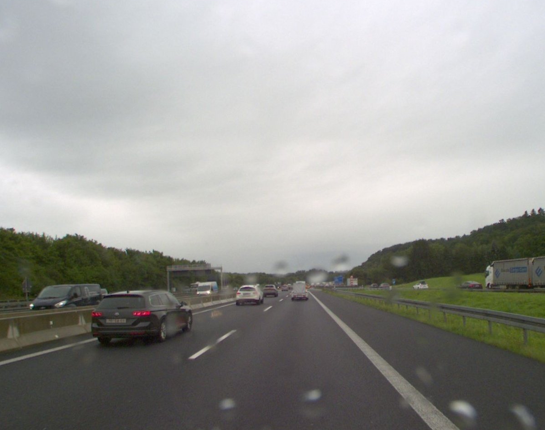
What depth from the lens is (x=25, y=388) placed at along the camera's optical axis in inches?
262

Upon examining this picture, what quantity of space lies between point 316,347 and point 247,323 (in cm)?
729

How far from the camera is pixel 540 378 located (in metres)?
6.39

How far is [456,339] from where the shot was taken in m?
11.3

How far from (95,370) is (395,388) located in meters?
5.48

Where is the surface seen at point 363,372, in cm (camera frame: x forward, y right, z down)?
(717, 156, 265)

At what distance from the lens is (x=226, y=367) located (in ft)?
26.3

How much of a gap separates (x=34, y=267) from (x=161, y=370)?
3156 inches

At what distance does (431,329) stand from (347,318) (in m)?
5.72

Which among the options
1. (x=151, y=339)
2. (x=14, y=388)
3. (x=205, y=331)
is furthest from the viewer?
(x=205, y=331)

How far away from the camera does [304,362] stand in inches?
331

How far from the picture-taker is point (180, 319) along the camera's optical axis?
46.1ft

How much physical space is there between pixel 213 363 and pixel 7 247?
271 ft

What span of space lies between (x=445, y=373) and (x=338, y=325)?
29.1 feet

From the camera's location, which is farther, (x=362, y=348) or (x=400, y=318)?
(x=400, y=318)

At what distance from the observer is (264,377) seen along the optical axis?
704cm

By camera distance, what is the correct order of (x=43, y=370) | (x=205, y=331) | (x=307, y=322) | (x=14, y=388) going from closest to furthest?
1. (x=14, y=388)
2. (x=43, y=370)
3. (x=205, y=331)
4. (x=307, y=322)

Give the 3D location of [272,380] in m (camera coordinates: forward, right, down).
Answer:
(6.78, 0.01, 2.61)

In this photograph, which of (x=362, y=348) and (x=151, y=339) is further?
(x=151, y=339)

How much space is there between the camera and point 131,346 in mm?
11272

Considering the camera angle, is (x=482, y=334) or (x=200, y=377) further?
(x=482, y=334)

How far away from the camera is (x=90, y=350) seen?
10.7 m

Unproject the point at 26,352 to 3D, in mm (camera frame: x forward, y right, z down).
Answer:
(10660, -5880, 3291)
